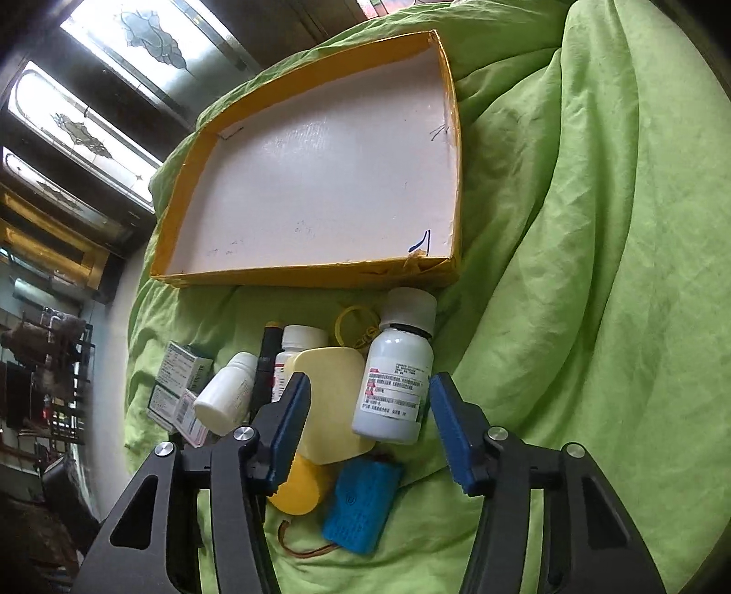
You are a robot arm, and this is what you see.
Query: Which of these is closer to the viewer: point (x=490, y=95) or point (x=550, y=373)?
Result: Point (x=550, y=373).
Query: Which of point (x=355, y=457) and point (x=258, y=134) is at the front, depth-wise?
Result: Point (x=355, y=457).
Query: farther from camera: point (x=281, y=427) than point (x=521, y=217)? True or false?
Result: False.
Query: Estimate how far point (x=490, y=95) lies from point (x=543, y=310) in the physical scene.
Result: About 7.2 inches.
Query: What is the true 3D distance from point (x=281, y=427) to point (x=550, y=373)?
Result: About 4.6 inches.
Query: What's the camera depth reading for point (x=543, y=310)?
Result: About 4.3 inches.
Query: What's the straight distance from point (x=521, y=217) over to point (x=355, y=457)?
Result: About 6.7 inches.
